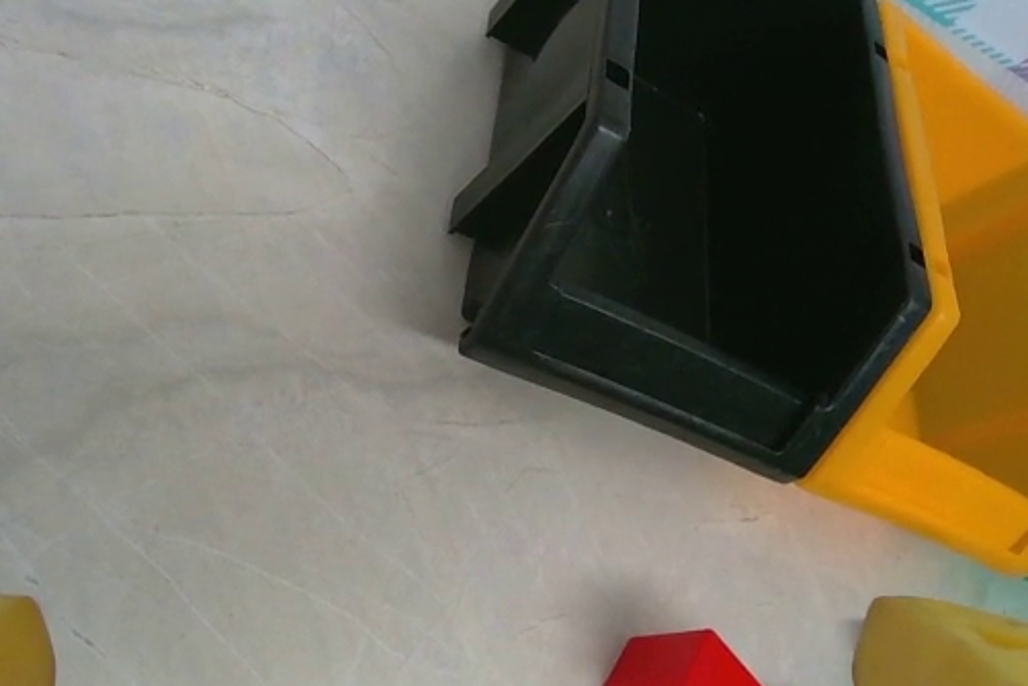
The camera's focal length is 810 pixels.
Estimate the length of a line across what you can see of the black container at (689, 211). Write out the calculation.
True size ≈ 14.5 cm
Edges: (504, 72), (918, 238)
Size in the image = sqrt((918 - 504)^2 + (238 - 72)^2) = 446 px
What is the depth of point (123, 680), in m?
0.16
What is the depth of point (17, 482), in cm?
16.7
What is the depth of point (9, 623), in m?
0.09
